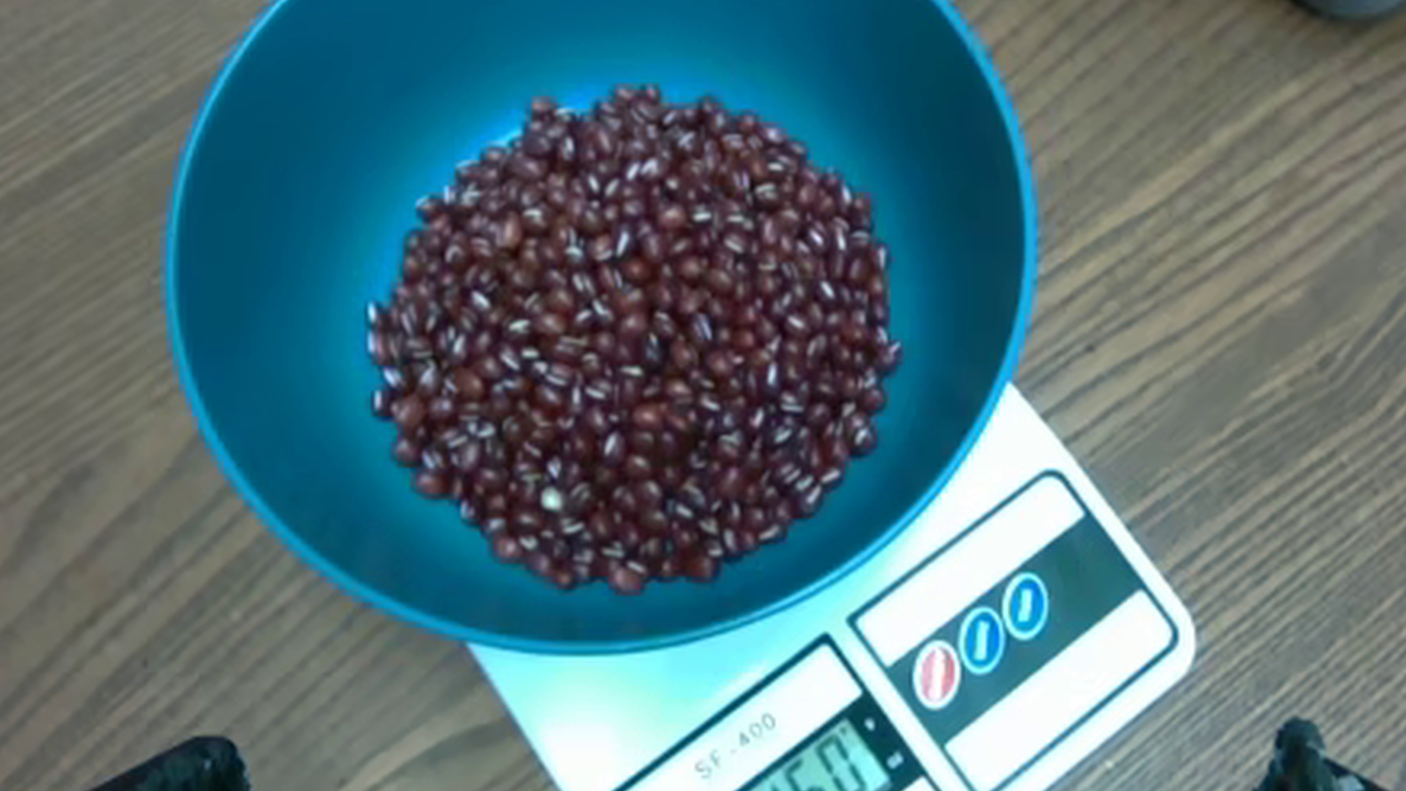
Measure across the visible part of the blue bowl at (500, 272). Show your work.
Physical size ≈ 16.6 cm
Edge pixels: (171, 333), (1025, 177)
Apparent size = sqrt((1025 - 171)^2 + (333 - 177)^2) = 868 px
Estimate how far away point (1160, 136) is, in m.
0.32
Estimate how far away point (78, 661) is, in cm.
27.6
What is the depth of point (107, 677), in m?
0.28
